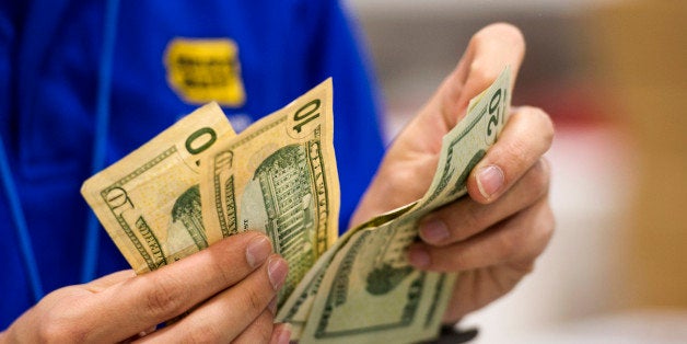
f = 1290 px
(1) Find the distance between the green banknote at (279, 182) and the camera. Use cm.
Solution: 54.1 centimetres
(2) Does the green banknote at (279, 182) measure wider than 3 centimetres across? Write 1 for yes and 0 for no.
Solution: 1
